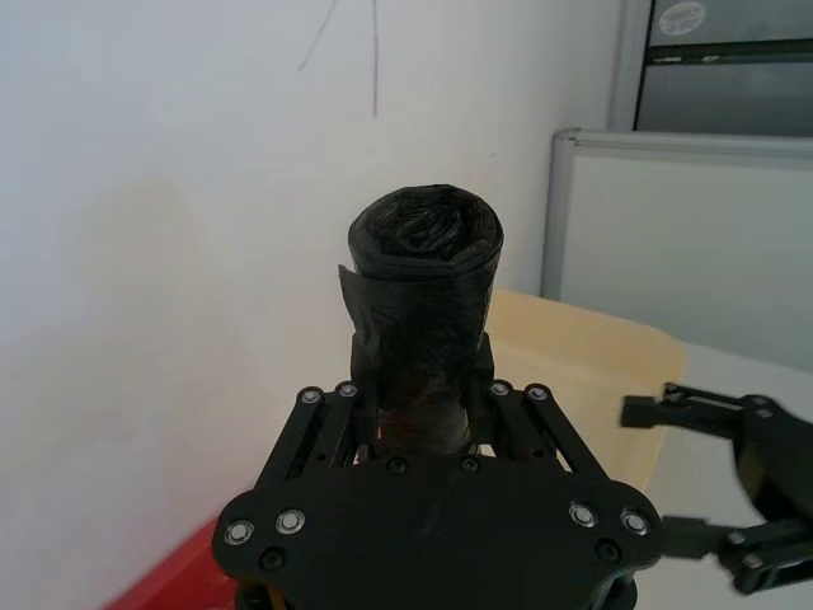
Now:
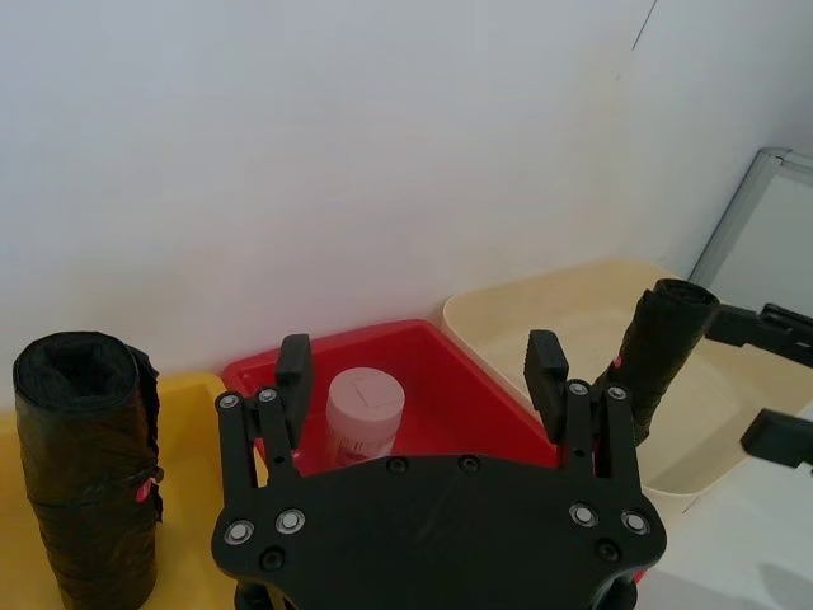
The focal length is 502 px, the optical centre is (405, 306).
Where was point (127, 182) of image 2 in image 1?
out of view
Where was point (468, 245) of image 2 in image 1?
[282, 373]
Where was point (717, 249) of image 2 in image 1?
[553, 233]
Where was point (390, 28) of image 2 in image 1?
[36, 227]
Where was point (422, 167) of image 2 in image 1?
[175, 337]
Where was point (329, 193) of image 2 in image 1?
[53, 432]
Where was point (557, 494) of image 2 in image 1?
on the gripper
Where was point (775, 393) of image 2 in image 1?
[643, 376]
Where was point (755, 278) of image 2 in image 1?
[594, 250]
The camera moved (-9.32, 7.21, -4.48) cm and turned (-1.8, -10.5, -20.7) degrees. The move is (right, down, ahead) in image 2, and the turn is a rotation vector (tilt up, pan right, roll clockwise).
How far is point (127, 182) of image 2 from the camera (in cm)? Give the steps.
In image 1: out of view, so can't triangulate
Depth ≈ 24.9 cm
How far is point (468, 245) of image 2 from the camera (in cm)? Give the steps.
In image 1: (282, 373)
Lens distortion: small
Corrected for the turn = (282, 373) rotated by (1.8, 10.5, 20.7) degrees = (362, 325)
Shift in x = 362 − 468 = -106 px
Pixels from centre = 362 − 405 = -43 px
Depth = (focal length × move right − pixels from centre × move ahead) / shift = (502 × (-9.32) − (-43) × (-4.48)) / (-106) = (-4678.64 − 192.64) / (-106) = -4871.28 / (-106) = 46.0 cm
